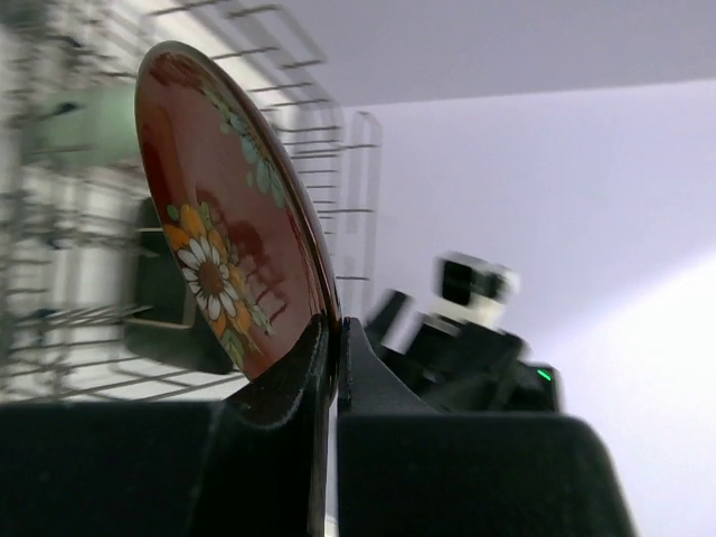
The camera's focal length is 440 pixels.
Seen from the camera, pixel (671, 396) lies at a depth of 73.3 cm.
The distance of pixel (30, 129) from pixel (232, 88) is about 38.7 cm.
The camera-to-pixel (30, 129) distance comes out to 40.3 cm.
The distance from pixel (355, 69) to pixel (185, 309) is 56.3 cm.
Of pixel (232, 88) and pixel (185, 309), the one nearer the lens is pixel (232, 88).
